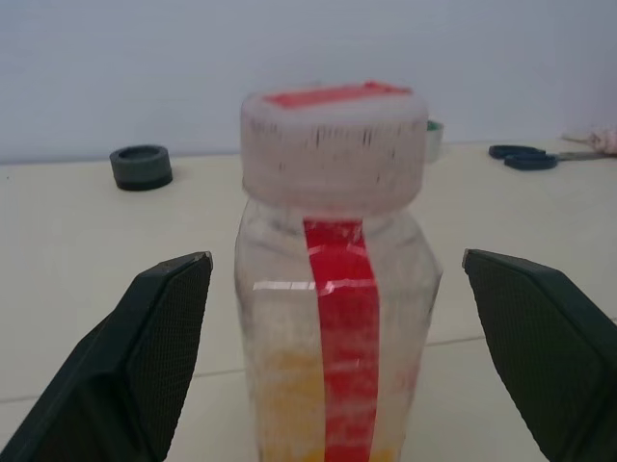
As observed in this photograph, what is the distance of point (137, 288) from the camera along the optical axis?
0.073 metres

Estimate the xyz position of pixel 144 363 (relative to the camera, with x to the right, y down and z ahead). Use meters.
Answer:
(-0.027, 0.021, 0.062)

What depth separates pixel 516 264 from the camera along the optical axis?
0.083 metres

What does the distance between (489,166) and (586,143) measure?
22.2cm

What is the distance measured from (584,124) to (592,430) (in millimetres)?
752

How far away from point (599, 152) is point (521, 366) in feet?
2.138

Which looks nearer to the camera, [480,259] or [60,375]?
[60,375]

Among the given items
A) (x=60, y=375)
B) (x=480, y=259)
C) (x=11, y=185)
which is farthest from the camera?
(x=11, y=185)

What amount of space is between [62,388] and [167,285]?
24mm

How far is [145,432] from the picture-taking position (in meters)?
0.063

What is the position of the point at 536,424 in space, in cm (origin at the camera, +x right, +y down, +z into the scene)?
(4.3, 3.7, 7.2)

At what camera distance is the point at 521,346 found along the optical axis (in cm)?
7.7

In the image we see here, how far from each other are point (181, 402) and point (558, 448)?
0.230ft

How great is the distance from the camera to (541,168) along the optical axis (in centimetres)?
51.2

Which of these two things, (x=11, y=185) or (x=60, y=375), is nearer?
(x=60, y=375)

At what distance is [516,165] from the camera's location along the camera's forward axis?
51.1cm

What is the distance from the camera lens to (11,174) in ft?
1.540

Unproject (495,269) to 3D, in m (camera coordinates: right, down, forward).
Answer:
(0.043, 0.008, 0.088)

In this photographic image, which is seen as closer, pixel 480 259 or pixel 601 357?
pixel 601 357

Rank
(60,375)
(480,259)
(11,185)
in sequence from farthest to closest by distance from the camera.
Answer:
(11,185)
(480,259)
(60,375)

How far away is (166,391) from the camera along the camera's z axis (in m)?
0.069

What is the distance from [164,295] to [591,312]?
7.6 cm

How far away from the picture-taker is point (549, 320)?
0.069m
